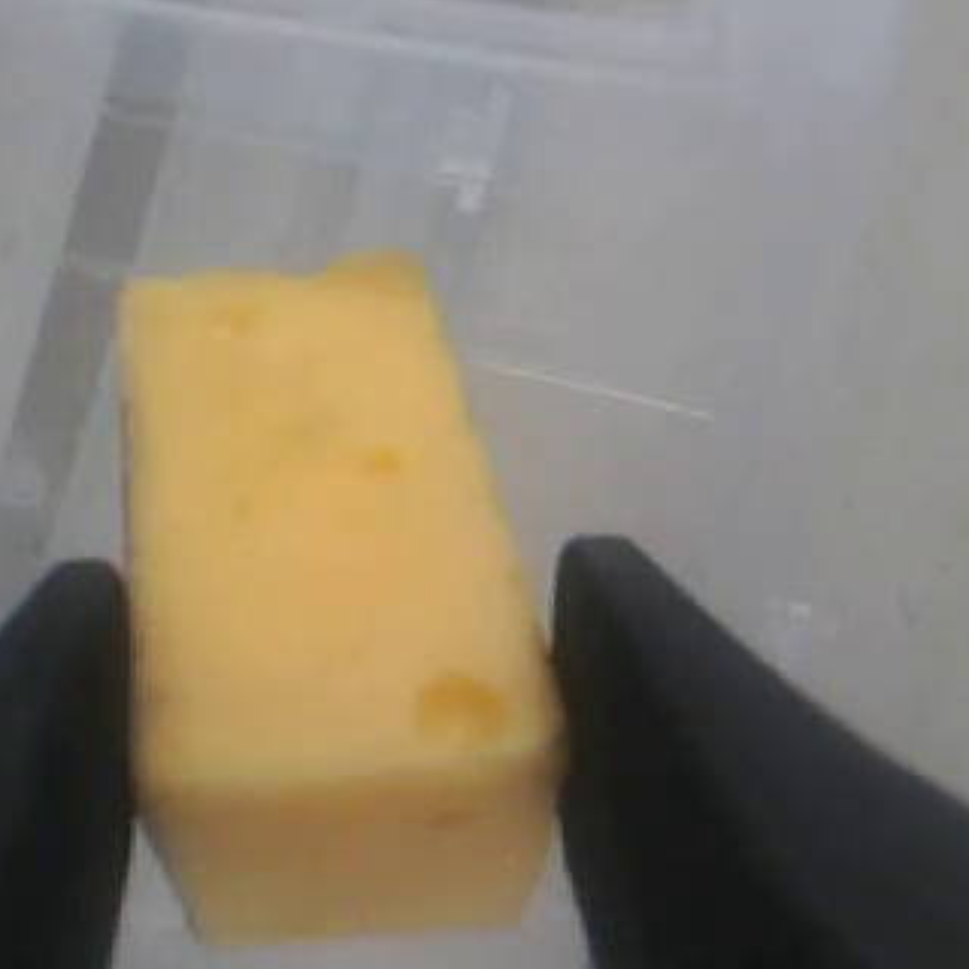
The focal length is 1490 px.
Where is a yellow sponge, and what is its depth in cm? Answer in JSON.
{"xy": [319, 585], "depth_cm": 12.4}
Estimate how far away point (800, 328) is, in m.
0.340
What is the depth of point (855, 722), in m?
0.323
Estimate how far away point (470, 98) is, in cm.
35.4
